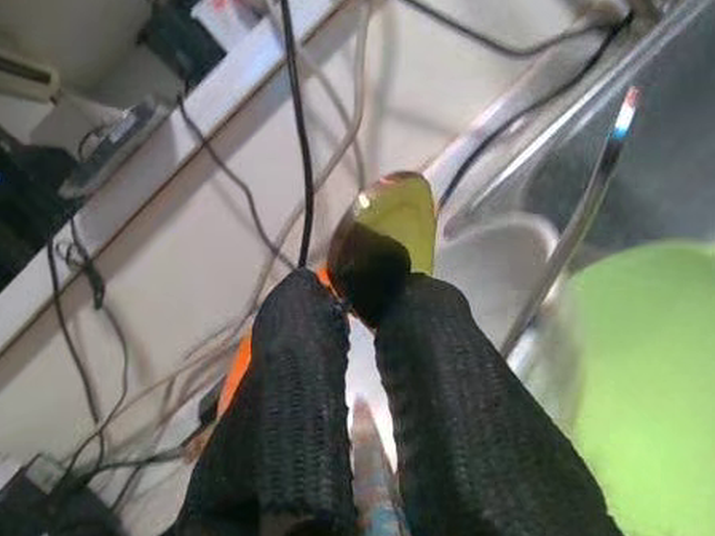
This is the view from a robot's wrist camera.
Judging by eye, the wooden spoon at (x=383, y=243) is 10.1 cm from the camera.
Relative to the camera, the spot at (x=714, y=343) sits at a depth of 19.5 cm.
The z-distance from the camera to the spot at (x=163, y=219) is 61.8 cm.
From where the picture was taken, the spot at (x=244, y=300) is about 62.3 cm away.
From the lens, the spot at (x=107, y=533) is about 57.0 cm away.
